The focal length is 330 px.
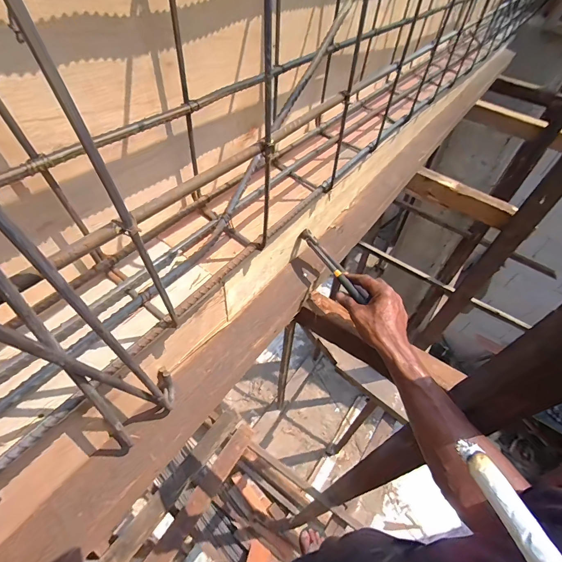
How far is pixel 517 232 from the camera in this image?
0.857 meters

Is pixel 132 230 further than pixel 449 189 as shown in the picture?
No

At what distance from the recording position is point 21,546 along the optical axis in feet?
1.209

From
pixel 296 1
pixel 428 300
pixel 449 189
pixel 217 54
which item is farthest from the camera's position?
pixel 428 300

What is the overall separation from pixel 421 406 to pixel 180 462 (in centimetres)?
110.6

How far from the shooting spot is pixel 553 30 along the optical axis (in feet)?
6.014

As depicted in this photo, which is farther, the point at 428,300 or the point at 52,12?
the point at 428,300

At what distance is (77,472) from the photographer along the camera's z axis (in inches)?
16.03

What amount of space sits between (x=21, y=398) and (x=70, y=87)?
11.97 inches

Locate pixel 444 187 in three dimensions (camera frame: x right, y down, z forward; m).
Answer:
(0.492, -0.281, 0.953)

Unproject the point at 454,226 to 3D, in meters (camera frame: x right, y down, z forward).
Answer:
(1.228, -0.386, 2.254)

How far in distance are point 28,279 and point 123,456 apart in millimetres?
291

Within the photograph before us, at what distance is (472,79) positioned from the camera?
1.230 meters

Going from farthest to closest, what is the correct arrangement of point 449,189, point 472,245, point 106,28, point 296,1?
point 472,245 > point 449,189 > point 296,1 > point 106,28

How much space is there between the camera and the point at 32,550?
1.209ft

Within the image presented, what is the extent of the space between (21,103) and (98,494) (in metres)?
0.420

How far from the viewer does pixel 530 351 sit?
0.358 m

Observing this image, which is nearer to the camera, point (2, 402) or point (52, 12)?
point (52, 12)

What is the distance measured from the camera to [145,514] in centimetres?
116.0

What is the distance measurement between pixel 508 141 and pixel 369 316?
2400 millimetres

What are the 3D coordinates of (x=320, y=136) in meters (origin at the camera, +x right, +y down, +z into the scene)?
(0.089, -0.320, 0.712)

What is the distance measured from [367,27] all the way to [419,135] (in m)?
0.357

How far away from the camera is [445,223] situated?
2.317 m
